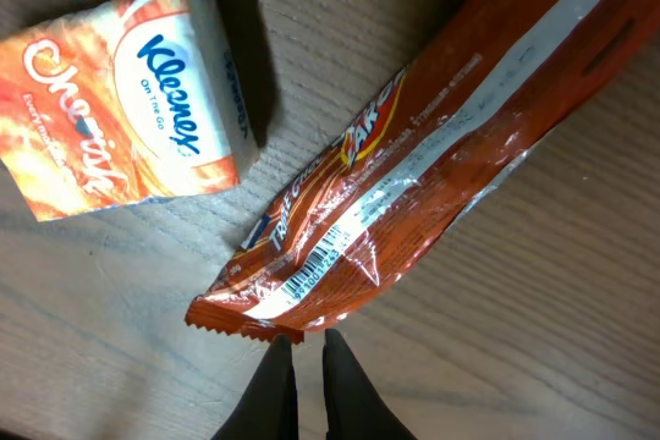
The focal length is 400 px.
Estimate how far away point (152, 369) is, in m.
0.205
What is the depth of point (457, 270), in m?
0.152
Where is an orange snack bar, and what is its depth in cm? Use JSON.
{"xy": [522, 56], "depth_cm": 10.1}
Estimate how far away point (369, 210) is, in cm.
11.7
